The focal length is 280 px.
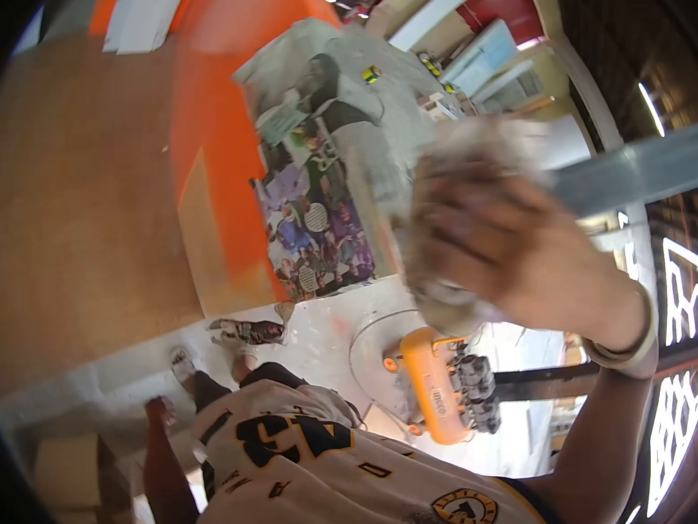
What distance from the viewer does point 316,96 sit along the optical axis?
32.8cm

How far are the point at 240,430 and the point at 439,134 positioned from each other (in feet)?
1.625

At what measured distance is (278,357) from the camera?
51.83 inches

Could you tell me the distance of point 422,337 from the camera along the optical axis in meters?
1.629

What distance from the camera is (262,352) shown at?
1290 mm

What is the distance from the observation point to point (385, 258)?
0.314m

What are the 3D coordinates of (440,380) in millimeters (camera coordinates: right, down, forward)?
(553, 748, 1553)

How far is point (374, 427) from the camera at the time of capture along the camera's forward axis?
1.509 meters

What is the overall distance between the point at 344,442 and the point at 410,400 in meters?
1.858

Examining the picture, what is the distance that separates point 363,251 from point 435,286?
0.141m

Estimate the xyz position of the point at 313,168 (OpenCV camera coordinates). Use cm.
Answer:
(-4.9, -12.3, 35.1)

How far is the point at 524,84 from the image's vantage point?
15.482 feet

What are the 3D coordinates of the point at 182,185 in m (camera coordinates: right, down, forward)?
(-0.722, -0.315, 0.997)

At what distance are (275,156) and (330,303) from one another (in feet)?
4.322

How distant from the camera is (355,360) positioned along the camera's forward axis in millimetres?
1676

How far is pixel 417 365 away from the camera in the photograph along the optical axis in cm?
164.5
